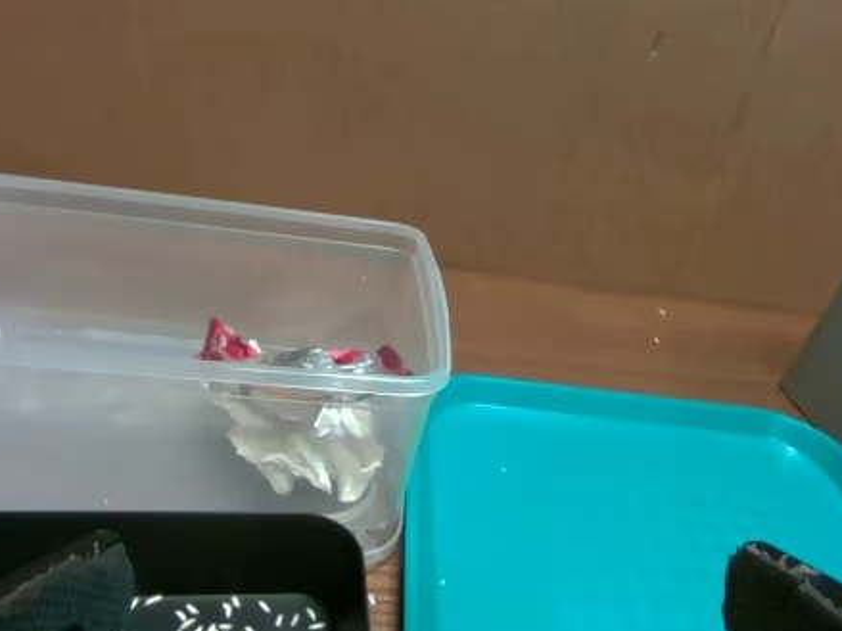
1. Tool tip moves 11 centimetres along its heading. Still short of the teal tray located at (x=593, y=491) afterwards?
Yes.
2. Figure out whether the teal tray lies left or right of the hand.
Right.
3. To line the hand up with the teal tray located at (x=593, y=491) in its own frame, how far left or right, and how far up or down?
Right: 9.6 centimetres, down: 16.6 centimetres.
